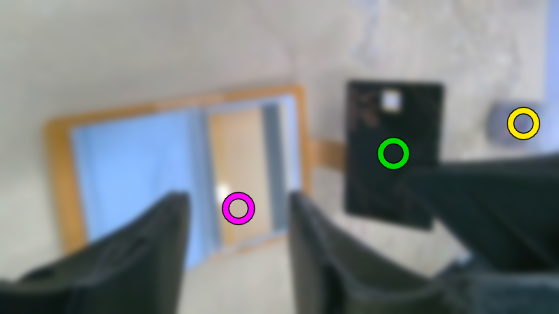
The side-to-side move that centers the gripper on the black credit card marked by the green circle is 84 millimeters right.
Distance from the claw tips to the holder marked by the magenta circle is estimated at 111 millimeters.
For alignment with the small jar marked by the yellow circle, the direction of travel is right.
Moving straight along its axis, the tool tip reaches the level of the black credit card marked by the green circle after 60 millimeters.
